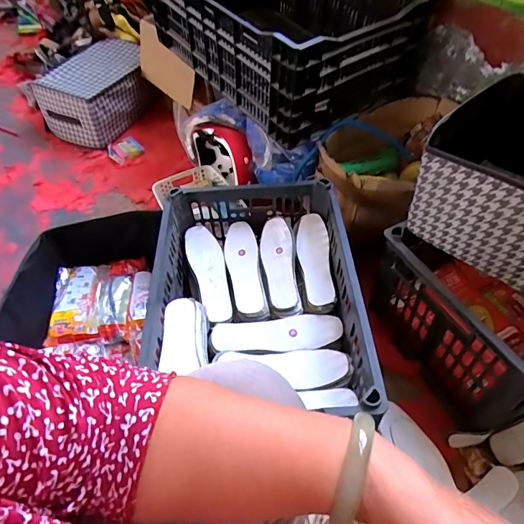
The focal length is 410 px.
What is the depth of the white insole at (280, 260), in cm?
81.5
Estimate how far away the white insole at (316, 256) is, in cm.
82.6
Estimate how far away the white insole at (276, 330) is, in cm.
74.4
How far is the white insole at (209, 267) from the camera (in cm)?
83.4
